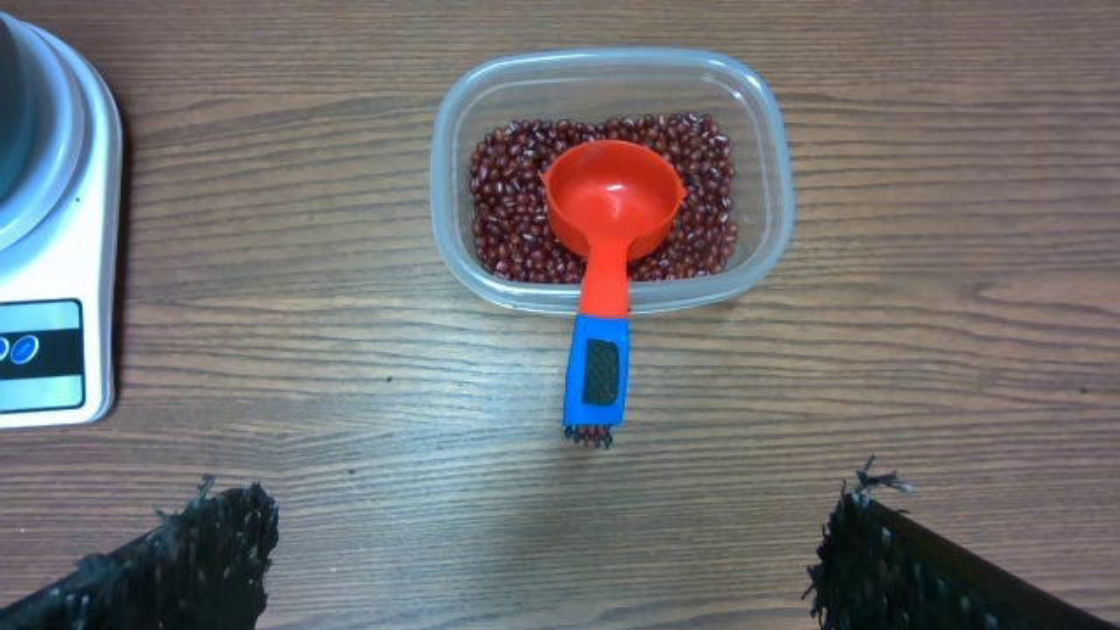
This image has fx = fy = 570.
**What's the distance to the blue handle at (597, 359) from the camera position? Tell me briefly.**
That's 21.6 cm.

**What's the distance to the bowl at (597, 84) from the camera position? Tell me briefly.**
That's 26.8 cm.

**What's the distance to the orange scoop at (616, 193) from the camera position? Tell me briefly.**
That's 29.5 cm.

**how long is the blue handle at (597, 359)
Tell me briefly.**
I make the blue handle at (597, 359) about 4.3 cm.

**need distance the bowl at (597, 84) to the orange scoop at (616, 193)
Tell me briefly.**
Roughly 5.5 cm.

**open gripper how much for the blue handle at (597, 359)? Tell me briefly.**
That'd be about 2.3 cm.

